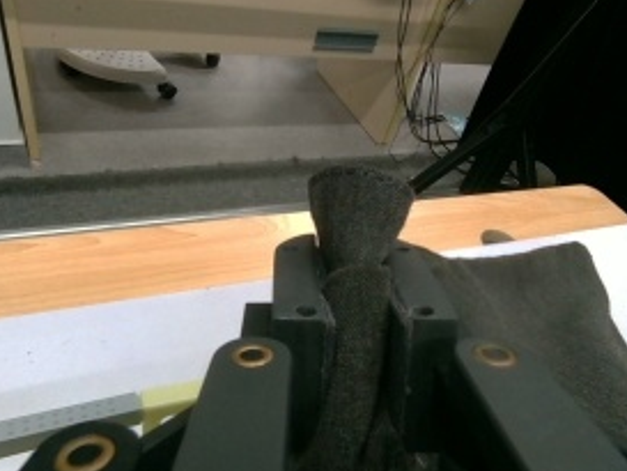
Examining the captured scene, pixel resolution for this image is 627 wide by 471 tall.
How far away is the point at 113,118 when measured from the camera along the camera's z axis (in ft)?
5.16

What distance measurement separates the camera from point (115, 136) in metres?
1.51

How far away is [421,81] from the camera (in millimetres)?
1729

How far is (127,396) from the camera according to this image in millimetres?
230

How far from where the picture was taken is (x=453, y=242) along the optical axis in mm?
552

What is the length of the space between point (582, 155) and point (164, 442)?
1718 mm

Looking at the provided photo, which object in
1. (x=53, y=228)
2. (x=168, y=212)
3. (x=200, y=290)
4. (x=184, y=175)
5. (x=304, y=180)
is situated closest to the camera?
(x=200, y=290)

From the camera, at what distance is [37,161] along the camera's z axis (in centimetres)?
133.8

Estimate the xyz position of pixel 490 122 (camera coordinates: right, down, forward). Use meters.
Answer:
(0.530, -0.339, 1.535)

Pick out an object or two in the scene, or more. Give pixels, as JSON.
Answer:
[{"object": "cloth", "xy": [538, 318]}]

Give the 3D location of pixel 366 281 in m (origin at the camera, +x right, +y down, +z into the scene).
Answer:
(0.009, 0.008, 0.089)

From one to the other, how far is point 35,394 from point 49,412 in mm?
101

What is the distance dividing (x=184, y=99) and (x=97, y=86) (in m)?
0.30

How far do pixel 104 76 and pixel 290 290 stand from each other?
177.5 cm

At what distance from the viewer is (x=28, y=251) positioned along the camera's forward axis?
40.1cm

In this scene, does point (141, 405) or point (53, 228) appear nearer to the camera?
point (141, 405)

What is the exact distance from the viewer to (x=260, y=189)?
1500mm

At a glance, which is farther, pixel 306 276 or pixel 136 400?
pixel 136 400
